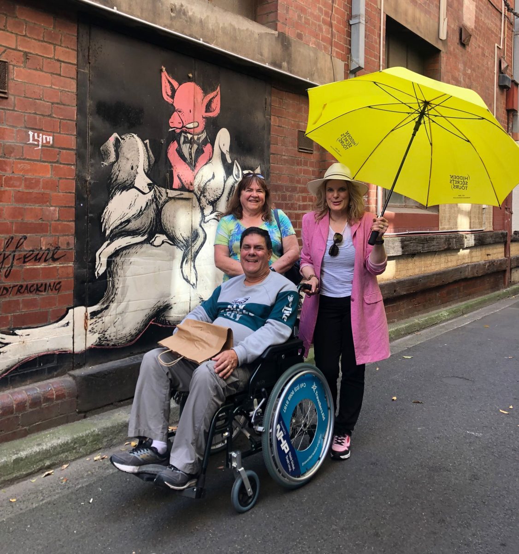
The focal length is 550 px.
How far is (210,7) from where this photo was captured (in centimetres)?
505

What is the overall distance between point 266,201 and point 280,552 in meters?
2.32

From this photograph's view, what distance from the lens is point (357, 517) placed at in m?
3.00

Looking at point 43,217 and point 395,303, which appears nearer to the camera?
point 43,217

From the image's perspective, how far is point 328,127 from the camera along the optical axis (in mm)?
3576

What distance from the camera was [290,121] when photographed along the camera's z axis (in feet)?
20.8

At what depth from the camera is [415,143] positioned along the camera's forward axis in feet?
11.1

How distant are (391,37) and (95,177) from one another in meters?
6.24

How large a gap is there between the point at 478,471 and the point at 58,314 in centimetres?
310

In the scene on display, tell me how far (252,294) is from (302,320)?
2.04 ft

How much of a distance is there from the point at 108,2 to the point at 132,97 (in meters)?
0.71

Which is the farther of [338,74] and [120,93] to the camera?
[338,74]

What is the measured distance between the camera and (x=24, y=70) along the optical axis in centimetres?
375

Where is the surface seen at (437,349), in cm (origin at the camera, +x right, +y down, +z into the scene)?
(223, 91, 685)

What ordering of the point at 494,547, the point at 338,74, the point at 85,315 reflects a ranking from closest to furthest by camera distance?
1. the point at 494,547
2. the point at 85,315
3. the point at 338,74

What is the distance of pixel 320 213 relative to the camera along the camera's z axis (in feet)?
12.2

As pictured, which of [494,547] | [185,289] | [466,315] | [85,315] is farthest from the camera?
[466,315]

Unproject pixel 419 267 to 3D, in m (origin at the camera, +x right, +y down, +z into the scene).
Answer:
(2.56, -0.16, 8.75)

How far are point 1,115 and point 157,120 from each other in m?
1.40

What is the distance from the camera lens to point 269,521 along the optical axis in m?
2.92

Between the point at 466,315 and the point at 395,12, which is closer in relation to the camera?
the point at 395,12

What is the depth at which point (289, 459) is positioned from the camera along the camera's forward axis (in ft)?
10.2

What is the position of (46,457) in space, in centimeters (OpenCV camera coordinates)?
(-139, 118, 358)
